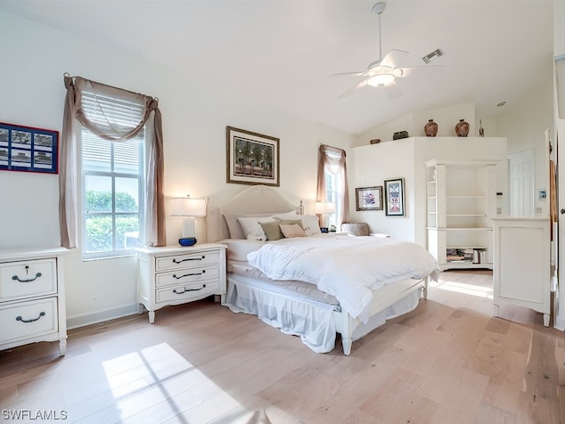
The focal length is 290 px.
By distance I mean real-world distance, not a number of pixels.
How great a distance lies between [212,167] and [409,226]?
398cm

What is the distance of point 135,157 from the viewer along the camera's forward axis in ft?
10.9

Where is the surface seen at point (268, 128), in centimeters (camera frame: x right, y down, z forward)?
(-23, -136, 471)

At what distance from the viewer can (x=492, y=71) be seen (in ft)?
15.3

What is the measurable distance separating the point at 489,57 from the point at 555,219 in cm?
276

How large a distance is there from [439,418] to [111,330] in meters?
2.77

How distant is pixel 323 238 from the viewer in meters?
3.77

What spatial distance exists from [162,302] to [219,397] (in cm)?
146

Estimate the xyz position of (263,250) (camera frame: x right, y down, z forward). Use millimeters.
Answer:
(-200, 406, 3011)

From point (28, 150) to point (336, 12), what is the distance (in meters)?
3.25

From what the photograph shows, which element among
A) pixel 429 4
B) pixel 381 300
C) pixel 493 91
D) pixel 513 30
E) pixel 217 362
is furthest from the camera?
pixel 493 91

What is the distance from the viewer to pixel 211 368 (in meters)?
2.08

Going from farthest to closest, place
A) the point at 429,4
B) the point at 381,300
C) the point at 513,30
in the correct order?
1. the point at 513,30
2. the point at 429,4
3. the point at 381,300

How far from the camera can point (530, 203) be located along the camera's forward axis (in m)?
5.87

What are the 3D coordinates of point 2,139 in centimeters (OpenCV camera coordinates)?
(-237, -61, 245)

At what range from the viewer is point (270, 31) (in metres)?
3.13

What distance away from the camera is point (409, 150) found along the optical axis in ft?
18.4

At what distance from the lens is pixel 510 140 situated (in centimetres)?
640

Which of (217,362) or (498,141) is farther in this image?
(498,141)

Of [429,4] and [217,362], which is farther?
[429,4]

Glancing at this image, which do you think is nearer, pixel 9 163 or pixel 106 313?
pixel 9 163

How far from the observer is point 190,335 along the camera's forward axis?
2.65 meters

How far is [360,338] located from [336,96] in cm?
376
